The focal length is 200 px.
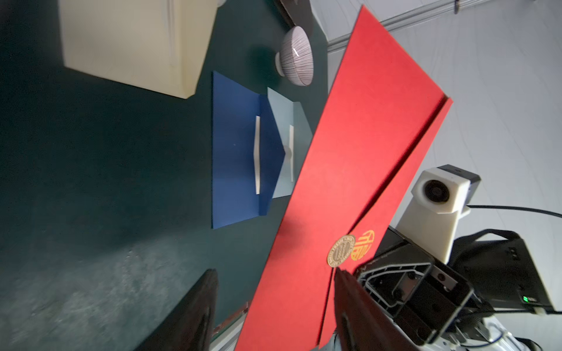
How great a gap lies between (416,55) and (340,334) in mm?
837

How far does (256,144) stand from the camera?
0.368m

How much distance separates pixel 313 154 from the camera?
0.298 feet

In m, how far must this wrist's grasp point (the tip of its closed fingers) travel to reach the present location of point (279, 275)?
0.017

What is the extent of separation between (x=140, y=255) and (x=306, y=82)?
0.422m

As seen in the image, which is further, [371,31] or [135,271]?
[135,271]

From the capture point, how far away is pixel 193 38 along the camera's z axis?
9.51 inches

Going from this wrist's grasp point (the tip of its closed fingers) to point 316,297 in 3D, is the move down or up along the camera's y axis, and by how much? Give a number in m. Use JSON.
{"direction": "down", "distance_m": 0.033}

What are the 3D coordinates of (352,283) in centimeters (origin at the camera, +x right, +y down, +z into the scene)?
(3.1, 4.4, 8.0)

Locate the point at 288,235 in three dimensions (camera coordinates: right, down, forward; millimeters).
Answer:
(5, 32, 103)

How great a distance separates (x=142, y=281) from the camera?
207 mm

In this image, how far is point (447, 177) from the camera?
6.87 inches

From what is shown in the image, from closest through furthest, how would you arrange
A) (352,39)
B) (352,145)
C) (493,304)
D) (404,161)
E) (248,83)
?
(352,39), (352,145), (404,161), (493,304), (248,83)

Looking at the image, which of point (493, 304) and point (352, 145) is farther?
point (493, 304)

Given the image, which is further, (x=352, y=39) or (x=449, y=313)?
(x=449, y=313)

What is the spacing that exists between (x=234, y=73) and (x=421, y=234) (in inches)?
12.96

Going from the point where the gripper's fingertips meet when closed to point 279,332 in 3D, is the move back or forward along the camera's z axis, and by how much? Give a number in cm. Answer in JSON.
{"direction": "forward", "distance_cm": 3.9}

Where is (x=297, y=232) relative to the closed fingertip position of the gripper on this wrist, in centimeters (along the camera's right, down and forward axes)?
(1.1, -1.9, 1.0)

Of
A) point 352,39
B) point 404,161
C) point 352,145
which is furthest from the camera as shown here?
point 404,161

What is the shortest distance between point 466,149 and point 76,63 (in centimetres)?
84.0

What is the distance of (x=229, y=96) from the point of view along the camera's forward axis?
0.315m

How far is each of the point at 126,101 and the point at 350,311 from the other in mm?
247

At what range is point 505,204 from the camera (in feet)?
1.751

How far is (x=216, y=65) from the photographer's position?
0.296m

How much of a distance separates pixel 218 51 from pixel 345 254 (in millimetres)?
311

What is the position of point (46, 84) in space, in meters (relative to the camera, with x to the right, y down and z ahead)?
(-0.181, -0.063, 0.153)

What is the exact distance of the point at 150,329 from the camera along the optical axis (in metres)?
0.213
